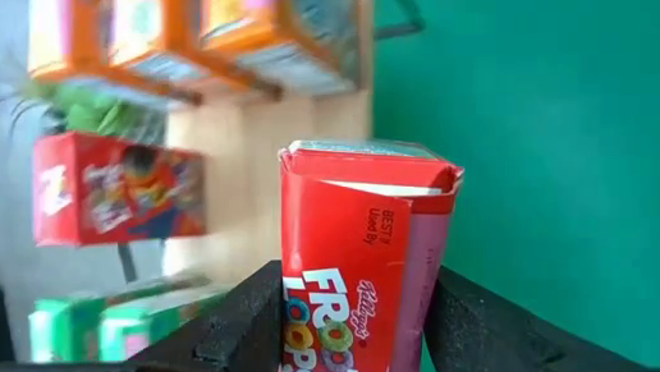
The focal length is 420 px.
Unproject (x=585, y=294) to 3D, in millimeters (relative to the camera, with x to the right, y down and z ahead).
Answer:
(222, 95, 361)

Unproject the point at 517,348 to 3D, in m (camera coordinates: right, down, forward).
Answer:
(0.029, 0.025, 0.063)

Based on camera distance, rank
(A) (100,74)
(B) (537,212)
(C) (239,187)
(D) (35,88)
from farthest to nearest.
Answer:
(D) (35,88)
(B) (537,212)
(C) (239,187)
(A) (100,74)

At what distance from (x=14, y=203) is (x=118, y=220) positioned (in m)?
2.362

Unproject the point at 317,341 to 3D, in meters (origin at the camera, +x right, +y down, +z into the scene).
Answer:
(-0.003, 0.034, 0.089)

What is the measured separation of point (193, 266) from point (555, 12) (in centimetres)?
39.6

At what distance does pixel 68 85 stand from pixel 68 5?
0.185 ft

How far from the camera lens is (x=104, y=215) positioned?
267 millimetres

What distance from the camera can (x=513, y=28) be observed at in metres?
0.399

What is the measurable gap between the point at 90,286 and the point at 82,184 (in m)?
1.887

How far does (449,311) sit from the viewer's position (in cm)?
8.5

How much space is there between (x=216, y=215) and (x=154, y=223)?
5.9 cm

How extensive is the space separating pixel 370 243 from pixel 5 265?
269.7 cm

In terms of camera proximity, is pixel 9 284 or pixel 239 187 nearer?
pixel 239 187

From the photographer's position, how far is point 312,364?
91mm

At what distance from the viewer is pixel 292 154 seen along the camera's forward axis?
0.083 m

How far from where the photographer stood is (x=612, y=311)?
0.352 m

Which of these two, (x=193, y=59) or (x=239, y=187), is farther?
(x=239, y=187)

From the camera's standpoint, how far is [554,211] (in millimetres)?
376

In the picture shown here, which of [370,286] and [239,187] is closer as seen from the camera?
[370,286]

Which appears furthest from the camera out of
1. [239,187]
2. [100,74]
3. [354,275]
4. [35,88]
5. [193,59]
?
[35,88]

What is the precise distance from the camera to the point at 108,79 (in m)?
0.280

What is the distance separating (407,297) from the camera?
84 millimetres
